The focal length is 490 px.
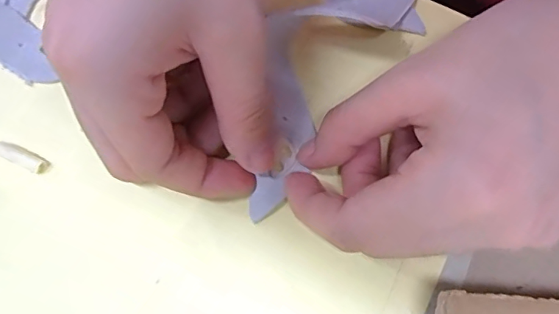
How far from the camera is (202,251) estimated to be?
19.0 cm

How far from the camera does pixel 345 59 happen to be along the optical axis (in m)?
0.213

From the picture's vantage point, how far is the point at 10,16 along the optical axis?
0.225 meters

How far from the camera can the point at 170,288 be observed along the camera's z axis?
0.185 m

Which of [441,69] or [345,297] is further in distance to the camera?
[345,297]

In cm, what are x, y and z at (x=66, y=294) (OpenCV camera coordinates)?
(-7.7, 5.0, 19.4)

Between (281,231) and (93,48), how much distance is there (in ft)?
0.307

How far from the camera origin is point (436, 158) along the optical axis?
0.136 meters

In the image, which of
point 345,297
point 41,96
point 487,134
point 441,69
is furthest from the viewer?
point 41,96

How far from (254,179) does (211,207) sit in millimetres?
19

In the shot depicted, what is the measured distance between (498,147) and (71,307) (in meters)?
0.161

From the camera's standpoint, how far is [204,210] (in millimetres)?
194

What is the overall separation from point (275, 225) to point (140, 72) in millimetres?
79

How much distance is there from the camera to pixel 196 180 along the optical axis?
0.594 feet

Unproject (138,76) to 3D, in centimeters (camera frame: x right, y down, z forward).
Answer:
(-4.0, -2.3, 14.7)

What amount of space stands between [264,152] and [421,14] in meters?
0.102

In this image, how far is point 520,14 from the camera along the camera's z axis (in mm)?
146

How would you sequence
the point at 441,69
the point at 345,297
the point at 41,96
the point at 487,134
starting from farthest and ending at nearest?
1. the point at 41,96
2. the point at 345,297
3. the point at 441,69
4. the point at 487,134

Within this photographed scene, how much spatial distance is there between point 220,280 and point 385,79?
95mm

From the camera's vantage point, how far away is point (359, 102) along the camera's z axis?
0.558 ft

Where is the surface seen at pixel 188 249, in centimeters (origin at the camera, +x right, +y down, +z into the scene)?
(-3.3, 3.4, 19.0)

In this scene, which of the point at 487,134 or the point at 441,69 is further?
the point at 441,69

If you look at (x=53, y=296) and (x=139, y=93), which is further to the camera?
(x=53, y=296)
